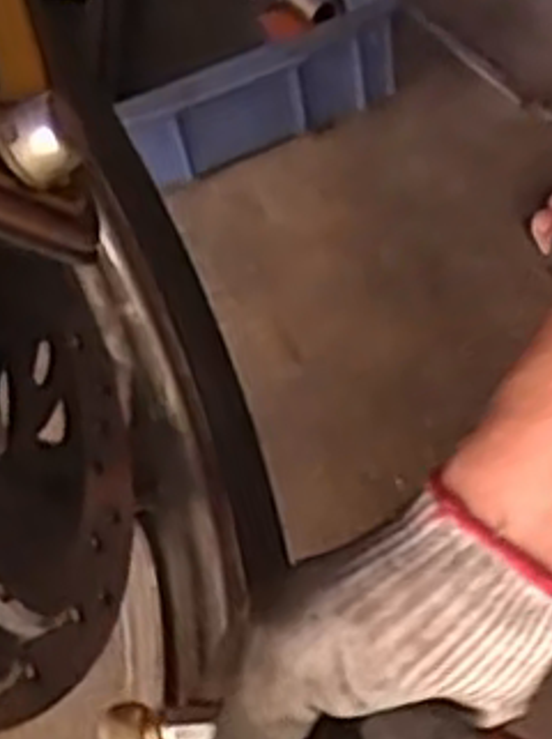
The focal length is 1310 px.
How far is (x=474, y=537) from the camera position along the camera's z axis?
384mm

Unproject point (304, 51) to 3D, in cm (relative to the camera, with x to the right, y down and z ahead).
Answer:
(1.8, -19.7, 81.6)

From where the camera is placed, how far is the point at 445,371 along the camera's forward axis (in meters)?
0.76

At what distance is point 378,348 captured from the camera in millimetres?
782

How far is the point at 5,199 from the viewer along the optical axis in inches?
11.46

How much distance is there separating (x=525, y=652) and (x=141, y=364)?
0.26 m

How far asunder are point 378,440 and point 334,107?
10.43 inches

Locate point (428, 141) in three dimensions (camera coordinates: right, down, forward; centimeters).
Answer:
(10.5, -15.6, 89.0)

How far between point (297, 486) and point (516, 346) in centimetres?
15.8

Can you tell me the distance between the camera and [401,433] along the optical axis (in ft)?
2.44

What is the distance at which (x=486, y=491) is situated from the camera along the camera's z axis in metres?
0.39

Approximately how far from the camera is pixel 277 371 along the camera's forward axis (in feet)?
2.58

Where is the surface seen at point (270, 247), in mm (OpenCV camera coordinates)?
(-3, -79, 858)

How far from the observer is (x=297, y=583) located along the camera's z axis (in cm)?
40.6

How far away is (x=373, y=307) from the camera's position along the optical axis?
80.3cm

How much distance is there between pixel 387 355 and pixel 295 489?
0.345 feet
